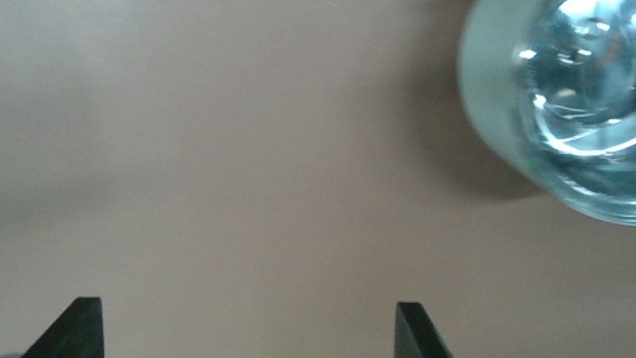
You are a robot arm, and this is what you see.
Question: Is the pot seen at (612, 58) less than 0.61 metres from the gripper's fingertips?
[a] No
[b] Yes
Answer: b

